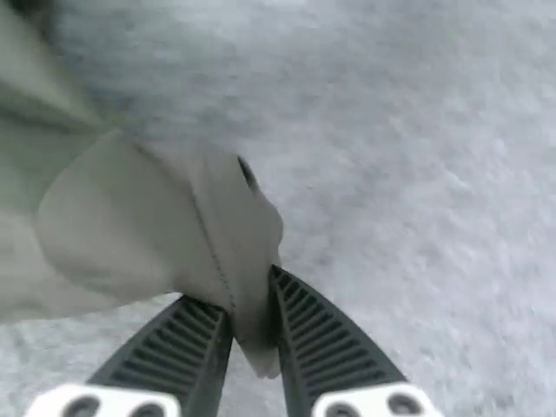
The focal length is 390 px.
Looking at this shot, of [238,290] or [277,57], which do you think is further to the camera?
[277,57]

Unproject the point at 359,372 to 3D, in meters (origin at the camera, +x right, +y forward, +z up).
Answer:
(0.016, 0.087, -0.036)

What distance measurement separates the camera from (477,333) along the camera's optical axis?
271 millimetres

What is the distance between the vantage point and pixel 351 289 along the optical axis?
25.7 cm

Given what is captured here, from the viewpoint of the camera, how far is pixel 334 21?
22.8 cm

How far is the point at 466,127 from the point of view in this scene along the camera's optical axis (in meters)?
0.245

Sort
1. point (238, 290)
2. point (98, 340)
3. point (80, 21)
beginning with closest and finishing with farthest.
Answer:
1. point (238, 290)
2. point (80, 21)
3. point (98, 340)

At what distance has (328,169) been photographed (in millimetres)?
242

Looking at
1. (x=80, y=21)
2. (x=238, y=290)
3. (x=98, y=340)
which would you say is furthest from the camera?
(x=98, y=340)

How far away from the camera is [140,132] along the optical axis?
229mm

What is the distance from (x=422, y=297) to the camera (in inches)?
10.33

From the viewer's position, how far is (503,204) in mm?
256

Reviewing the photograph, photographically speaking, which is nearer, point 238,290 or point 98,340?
point 238,290

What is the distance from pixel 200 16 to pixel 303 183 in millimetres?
112

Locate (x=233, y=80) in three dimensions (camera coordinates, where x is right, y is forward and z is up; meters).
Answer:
(-0.031, 0.229, 0.075)

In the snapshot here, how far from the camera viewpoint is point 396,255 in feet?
0.840

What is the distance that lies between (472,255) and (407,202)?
58 millimetres

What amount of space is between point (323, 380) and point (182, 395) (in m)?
0.030

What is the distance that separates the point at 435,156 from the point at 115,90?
0.195m

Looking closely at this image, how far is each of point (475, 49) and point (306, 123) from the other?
0.367 feet

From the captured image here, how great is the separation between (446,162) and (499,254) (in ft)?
0.242

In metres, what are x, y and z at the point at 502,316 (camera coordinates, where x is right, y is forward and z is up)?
(0.148, 0.270, -0.074)

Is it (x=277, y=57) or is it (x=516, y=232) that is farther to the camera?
(x=516, y=232)
